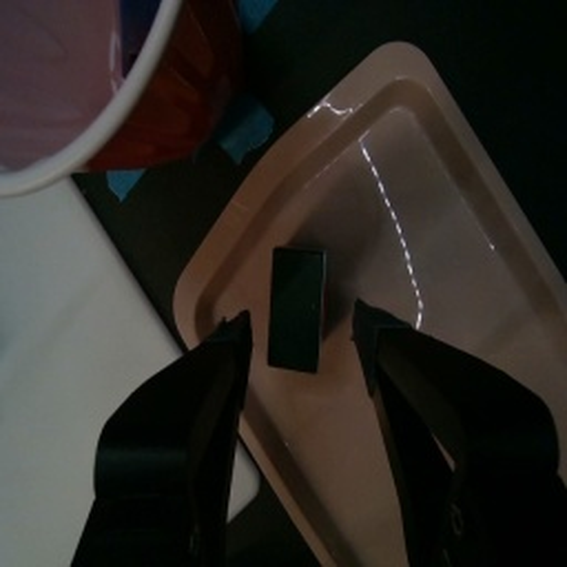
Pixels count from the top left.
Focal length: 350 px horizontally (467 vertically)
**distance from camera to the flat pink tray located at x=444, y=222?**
15.9 centimeters

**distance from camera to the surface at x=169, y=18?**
6.4 centimeters

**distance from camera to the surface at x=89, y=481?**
19.5 centimeters

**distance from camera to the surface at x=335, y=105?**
15.1 centimeters

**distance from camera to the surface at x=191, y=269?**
16.7 centimeters

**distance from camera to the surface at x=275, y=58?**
16.1 centimeters

